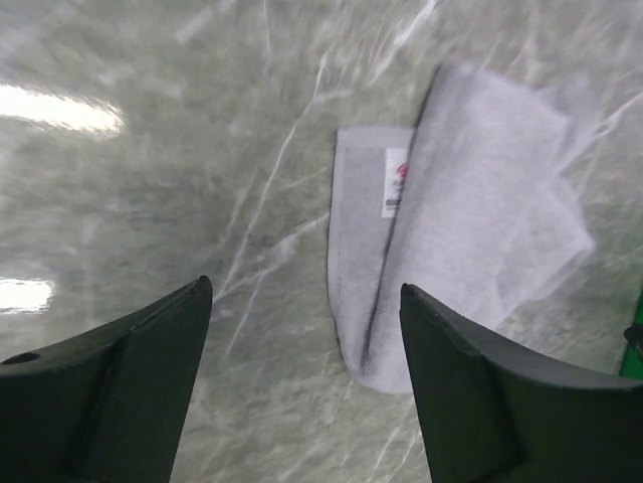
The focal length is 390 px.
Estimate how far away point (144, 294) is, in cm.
21.8
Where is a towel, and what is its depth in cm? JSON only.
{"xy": [458, 206], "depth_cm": 27.2}
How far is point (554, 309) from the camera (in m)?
0.410
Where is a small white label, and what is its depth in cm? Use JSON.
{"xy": [396, 155], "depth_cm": 28.1}
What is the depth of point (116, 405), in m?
0.082
